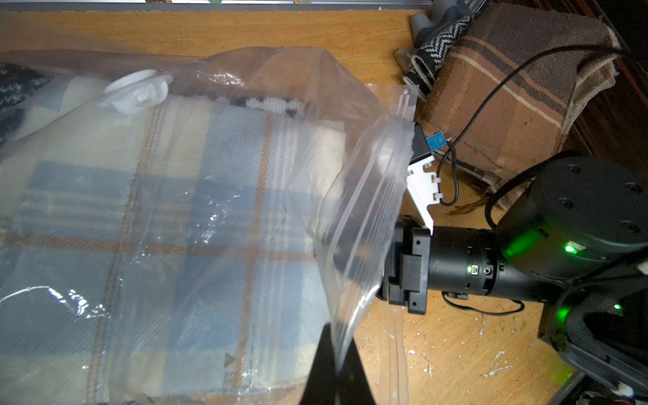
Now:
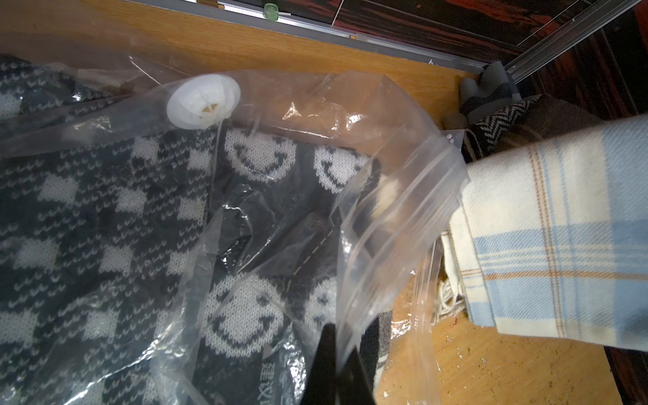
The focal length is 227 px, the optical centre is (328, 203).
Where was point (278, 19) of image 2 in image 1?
[222, 1]
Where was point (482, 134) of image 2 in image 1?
[428, 56]
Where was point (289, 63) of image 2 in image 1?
[236, 35]
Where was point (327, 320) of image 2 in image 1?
[283, 225]
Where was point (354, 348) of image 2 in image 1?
on the gripper
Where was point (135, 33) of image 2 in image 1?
[95, 36]
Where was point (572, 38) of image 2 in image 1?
out of view
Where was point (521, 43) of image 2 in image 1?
out of view
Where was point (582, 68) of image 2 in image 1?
out of view
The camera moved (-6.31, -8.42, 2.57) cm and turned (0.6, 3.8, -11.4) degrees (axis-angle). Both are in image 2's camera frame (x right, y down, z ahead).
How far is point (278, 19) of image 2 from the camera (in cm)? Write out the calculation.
In image 1: (222, 1)
Lens distortion: small, but non-square pixels can throw off triangulation
Estimated depth ≈ 35.0 cm
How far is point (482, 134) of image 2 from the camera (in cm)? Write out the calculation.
In image 1: (428, 56)
Lens distortion: small, but non-square pixels can throw off triangulation
Estimated depth ≈ 35.4 cm
